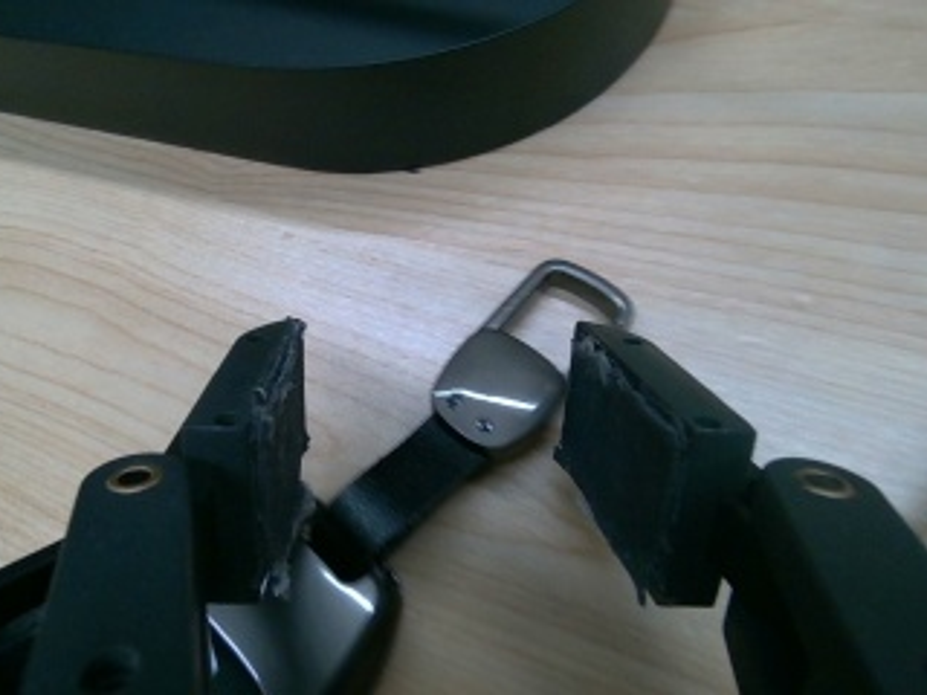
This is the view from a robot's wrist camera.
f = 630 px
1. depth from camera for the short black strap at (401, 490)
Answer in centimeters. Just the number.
10.7
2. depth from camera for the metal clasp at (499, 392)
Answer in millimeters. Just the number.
105
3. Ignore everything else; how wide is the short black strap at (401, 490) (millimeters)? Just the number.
12
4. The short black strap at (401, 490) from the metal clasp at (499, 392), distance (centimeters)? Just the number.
2.4
